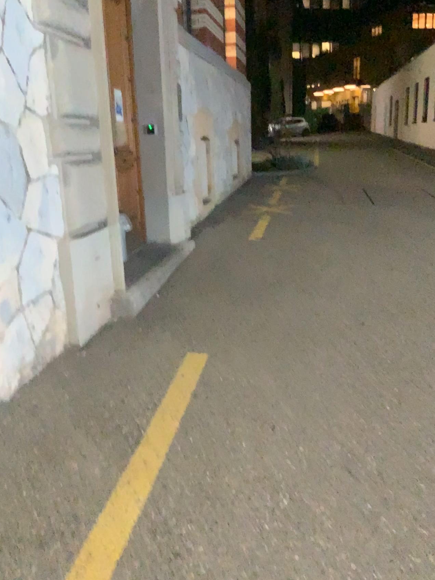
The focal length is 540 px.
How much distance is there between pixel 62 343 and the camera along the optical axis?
3588 millimetres

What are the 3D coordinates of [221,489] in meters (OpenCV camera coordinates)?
(0.02, 0.83, 2.30)

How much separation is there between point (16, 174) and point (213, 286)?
219 cm

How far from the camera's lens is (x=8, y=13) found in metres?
2.95

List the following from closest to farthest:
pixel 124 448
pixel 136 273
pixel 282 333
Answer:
pixel 124 448 < pixel 282 333 < pixel 136 273

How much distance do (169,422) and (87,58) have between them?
255 cm

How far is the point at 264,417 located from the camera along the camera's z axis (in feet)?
9.29

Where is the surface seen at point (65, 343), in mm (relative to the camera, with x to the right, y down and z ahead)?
(-1011, 353, 3620)

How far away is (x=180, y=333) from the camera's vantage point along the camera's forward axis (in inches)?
154

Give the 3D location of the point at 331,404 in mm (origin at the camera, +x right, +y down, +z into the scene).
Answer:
(608, 612, 2943)

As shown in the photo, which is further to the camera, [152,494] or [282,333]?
[282,333]

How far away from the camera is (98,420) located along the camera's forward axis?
110 inches

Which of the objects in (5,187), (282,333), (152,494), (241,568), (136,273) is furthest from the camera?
(136,273)

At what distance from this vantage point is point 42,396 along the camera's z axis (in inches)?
119

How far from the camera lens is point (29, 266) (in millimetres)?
3210

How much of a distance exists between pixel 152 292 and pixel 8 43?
7.48 feet

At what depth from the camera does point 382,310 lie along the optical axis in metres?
4.28

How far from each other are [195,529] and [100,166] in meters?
2.79

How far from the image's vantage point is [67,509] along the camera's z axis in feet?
7.12

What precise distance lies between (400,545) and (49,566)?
1.24 metres

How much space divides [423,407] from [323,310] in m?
1.48

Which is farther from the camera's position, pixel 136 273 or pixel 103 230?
pixel 136 273

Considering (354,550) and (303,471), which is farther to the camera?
(303,471)
